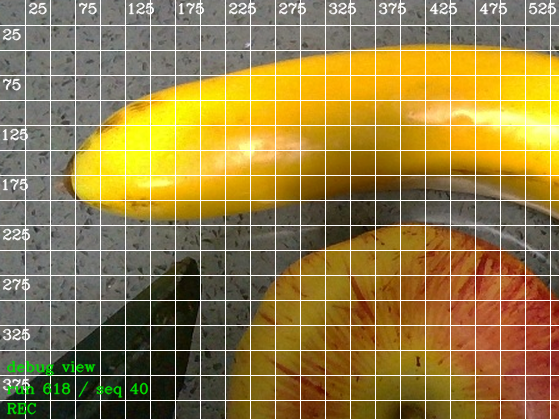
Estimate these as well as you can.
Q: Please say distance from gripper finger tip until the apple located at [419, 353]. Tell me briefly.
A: The apple located at [419, 353] is located 1.1 in from the end effector's fingertips.
